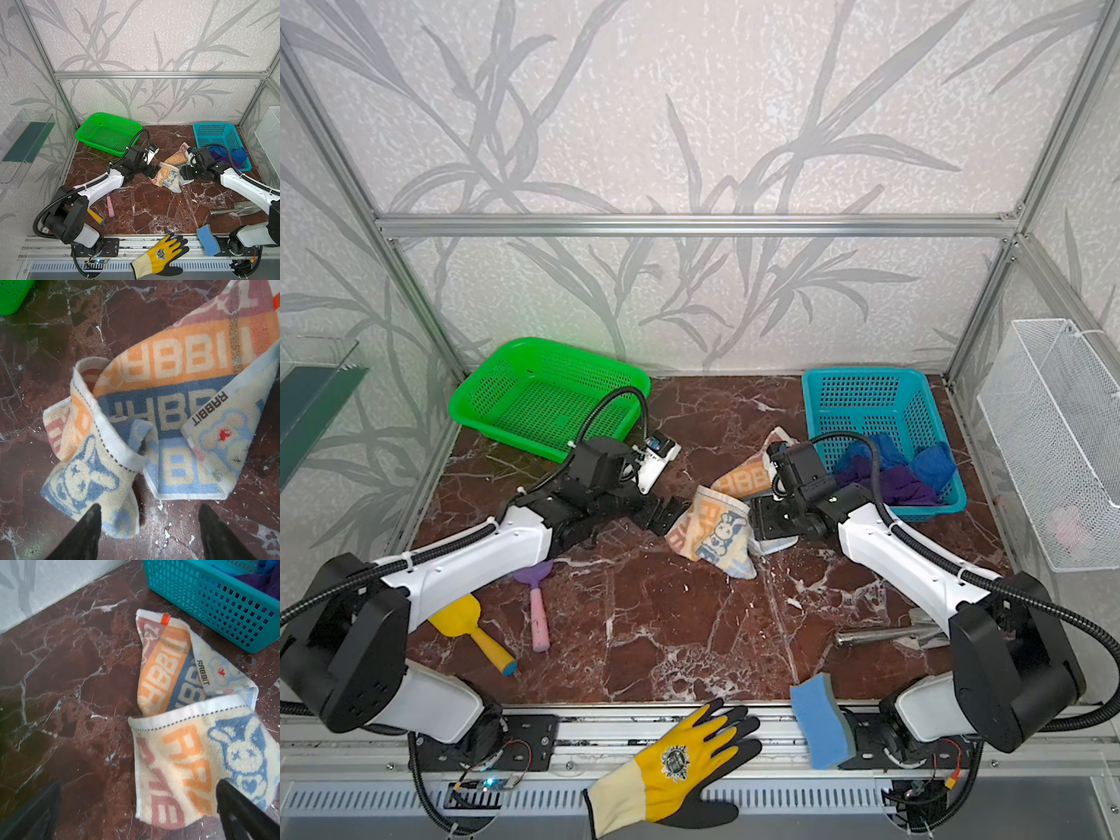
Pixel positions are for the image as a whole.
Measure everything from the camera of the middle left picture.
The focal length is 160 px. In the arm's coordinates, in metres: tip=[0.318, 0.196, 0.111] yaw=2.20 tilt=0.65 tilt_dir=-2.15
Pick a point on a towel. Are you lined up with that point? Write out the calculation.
Towel: at (172, 401)
Going straight down, the gripper lands at: (168, 477)
Error right in the picture ≈ 0.006 m
Error up in the picture ≈ 0.087 m
Picture right, in the arm's axes = (cos(yaw), sin(yaw)) = (cos(2.20), sin(2.20)) = (-0.589, 0.808)
Picture up, in the arm's axes = (-sin(yaw), cos(yaw)) = (-0.808, -0.589)
Move = error right * picture right + error up * picture up = 0.006 * (-0.589, 0.808) + 0.087 * (-0.808, -0.589) = (-0.074, -0.046) m
New position = tip + move = (0.318, 0.196) + (-0.074, -0.046) = (0.244, 0.150) m
Distance to move = sqrt((-0.074)^2 + (-0.046)^2) = 0.087 m
Lined up (within 0.02 m)? 0.087 >= 0.02, so no
